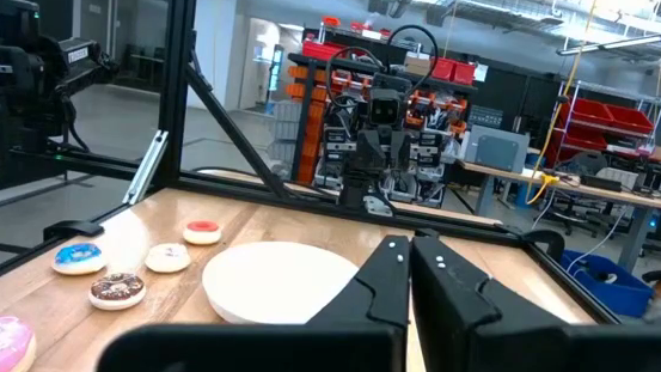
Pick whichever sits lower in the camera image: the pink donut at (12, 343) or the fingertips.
the pink donut at (12, 343)
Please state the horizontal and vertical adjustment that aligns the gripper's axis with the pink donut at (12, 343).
left 27.3 centimeters; down 15.7 centimeters
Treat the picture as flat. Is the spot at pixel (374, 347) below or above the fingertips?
below
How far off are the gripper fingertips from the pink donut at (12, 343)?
33.8 centimeters
